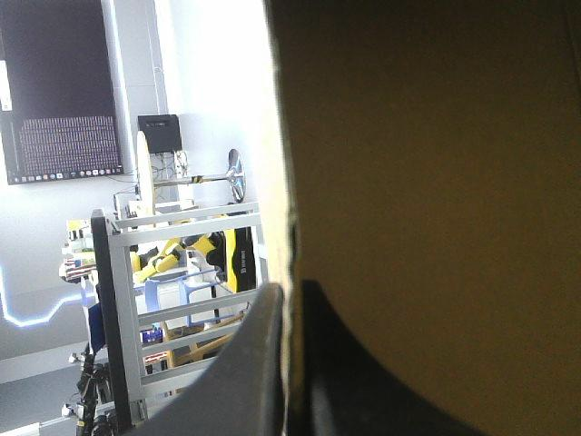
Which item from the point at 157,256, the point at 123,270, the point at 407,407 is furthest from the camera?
the point at 157,256

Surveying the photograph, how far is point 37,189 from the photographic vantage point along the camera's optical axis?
4.303 m

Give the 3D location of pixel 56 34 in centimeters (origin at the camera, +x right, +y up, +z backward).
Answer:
(-218.3, 152.6, -430.7)

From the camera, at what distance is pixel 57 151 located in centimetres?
433.1

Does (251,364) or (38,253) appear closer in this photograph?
(251,364)

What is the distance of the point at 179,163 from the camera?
467.5cm

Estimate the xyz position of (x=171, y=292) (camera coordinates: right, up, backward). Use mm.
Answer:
(-961, -802, -3742)

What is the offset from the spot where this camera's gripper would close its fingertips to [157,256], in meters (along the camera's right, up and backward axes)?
(-0.967, -0.425, -3.241)

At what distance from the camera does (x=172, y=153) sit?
15.422 ft

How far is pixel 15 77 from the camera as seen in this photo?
4.194m

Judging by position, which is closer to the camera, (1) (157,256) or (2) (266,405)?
(2) (266,405)

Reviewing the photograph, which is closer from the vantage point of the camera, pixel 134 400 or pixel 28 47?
pixel 134 400

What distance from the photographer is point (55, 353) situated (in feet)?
14.181

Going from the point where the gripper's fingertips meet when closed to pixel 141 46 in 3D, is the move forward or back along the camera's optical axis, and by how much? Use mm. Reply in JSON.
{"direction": "forward", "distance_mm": 4464}

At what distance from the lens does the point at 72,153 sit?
4.377 m

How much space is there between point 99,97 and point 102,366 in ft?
10.590

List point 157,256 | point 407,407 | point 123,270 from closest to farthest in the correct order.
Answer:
point 407,407, point 123,270, point 157,256

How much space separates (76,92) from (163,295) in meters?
2.195

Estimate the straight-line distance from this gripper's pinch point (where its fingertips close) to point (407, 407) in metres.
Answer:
0.058

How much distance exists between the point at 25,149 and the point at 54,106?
47.7 cm

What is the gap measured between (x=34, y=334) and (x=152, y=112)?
2.427m

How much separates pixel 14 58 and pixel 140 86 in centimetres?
110.6

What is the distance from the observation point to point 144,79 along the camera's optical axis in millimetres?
4602

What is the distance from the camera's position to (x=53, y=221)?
4353 millimetres

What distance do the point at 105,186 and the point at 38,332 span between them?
1514 mm

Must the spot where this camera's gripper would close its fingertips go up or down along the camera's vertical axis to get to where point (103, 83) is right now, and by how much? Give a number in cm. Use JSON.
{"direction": "up", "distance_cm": 114.4}

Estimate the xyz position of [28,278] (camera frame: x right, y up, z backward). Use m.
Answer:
(-2.443, -0.785, -4.293)
